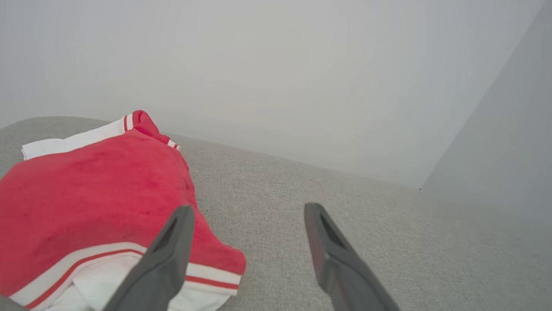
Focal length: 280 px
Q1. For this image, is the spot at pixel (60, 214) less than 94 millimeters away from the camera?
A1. No.

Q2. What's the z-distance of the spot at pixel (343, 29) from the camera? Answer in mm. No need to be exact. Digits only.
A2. 569

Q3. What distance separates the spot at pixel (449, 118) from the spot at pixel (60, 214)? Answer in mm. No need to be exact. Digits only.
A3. 783

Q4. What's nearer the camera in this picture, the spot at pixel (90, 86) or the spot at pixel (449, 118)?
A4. spot at pixel (90, 86)

